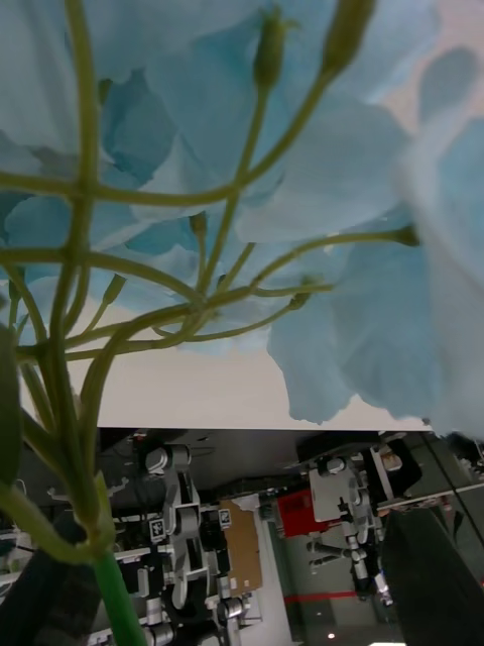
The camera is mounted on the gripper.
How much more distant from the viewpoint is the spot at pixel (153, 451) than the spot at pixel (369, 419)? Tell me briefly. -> 194.3 cm behind.
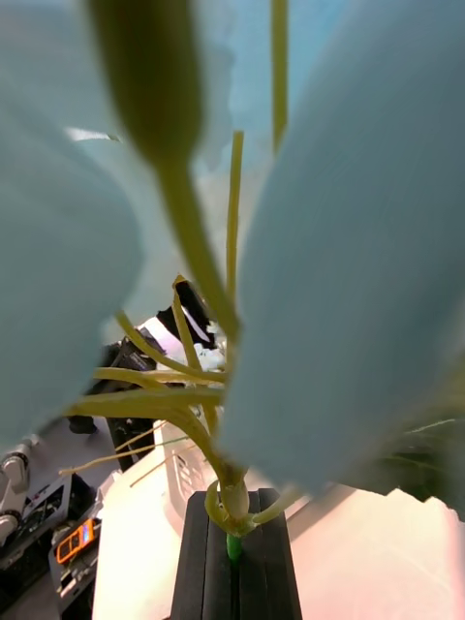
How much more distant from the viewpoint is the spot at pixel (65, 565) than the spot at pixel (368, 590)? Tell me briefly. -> 132.9 cm behind.
